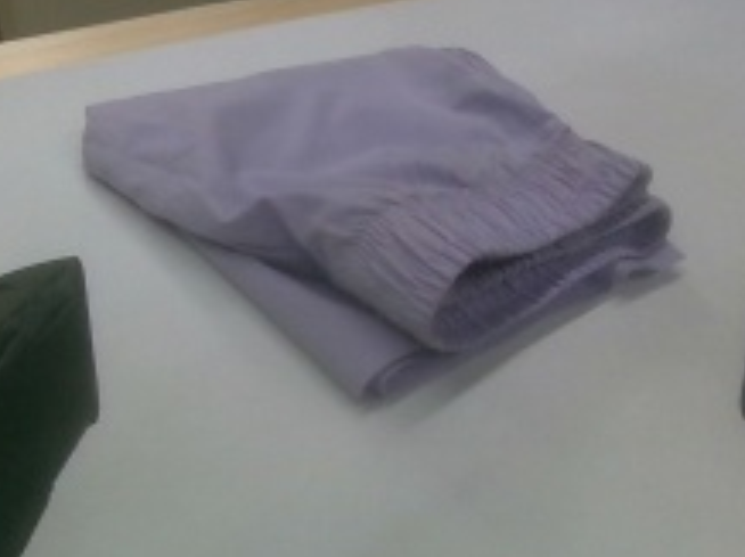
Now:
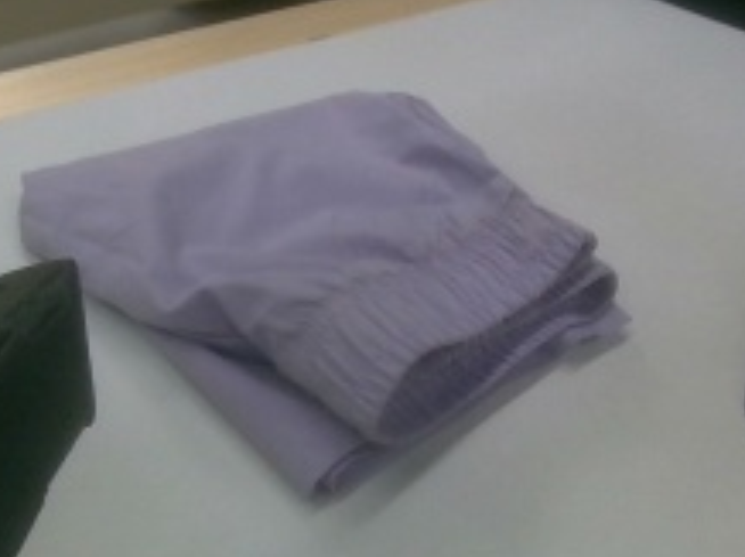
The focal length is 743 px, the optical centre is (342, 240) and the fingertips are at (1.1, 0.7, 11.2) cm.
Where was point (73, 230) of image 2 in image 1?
[134, 154]
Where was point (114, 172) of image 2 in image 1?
[175, 105]
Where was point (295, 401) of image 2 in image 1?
[348, 310]
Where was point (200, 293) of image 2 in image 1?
[259, 202]
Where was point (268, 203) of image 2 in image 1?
[324, 136]
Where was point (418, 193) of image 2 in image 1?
[471, 134]
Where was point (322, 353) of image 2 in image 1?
[378, 258]
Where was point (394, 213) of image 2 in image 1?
[448, 148]
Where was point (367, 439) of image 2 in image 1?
[420, 343]
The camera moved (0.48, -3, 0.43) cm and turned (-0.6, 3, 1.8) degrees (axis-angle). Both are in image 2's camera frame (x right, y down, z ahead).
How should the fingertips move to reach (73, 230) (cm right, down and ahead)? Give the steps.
Match in image 1: (134, 154)
Lens distortion: small
Corrected for the turn = (134, 154) rotated by (0.6, -3, -1.8) degrees = (88, 152)
Shift in y = 152 - 230 = -78 px
Pixels from centre = 152 - 240 = -88 px
Depth = (focal length × move down - pixels from centre × move ahead) / shift = (743 × (-3) - (-88) × 0.43) / (-78) = (-2229 - (-37.84)) / (-78) = -2191.16 / (-78) = 28.1 cm
Right of the camera = (x - centre x) × depth / focal length = (73 - 342) × 28.1 / 743 = -10.2 cm
Down from the camera = (y - centre y) × depth / focal length = (230 - 240) × 28.1 / 743 = -0.4 cm
Offset = (right, down, depth) - fingertips = (-10.2, -0.4, 28.1) - (1.1, 0.7, 11.2) = (-11.3, -1.1, 16.9) cm
Between the fingers? no
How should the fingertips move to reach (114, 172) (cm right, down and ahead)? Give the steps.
Match in image 1: (175, 105)
Lens distortion: small
Corrected for the turn = (175, 105) rotated by (0.6, -3, -1.8) degrees = (129, 101)
Shift in y = 101 - 172 = -71 px
Pixels from centre = 101 - 240 = -139 px
Depth = (focal length × move down - pixels from centre × move ahead) / shift = (743 × (-3) - (-139) × 0.43) / (-71) = (-2229 - (-59.77)) / (-71) = -2169.23 / (-71) = 30.6 cm
Right of the camera = (x - centre x) × depth / focal length = (114 - 342) × 30.6 / 743 = -9.4 cm
Down from the camera = (y - centre y) × depth / focal length = (172 - 240) × 30.6 / 743 = -2.8 cm
Offset = (right, down, depth) - fingertips = (-9.4, -2.8, 30.6) - (1.1, 0.7, 11.2) = (-10.5, -3.5, 19.4) cm
Between the fingers? no
